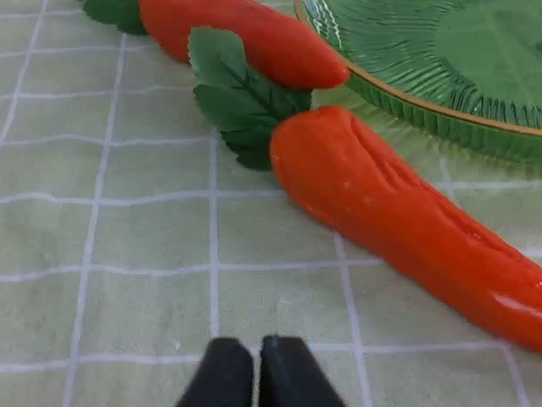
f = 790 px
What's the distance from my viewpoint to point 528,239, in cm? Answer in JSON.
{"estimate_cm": 30.4}
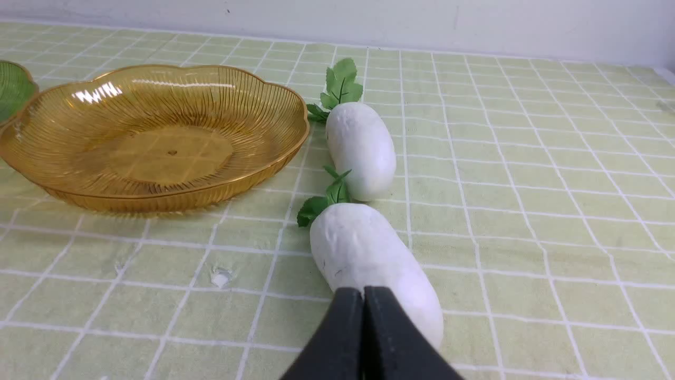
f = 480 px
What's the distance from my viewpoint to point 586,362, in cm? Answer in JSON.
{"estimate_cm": 27.8}
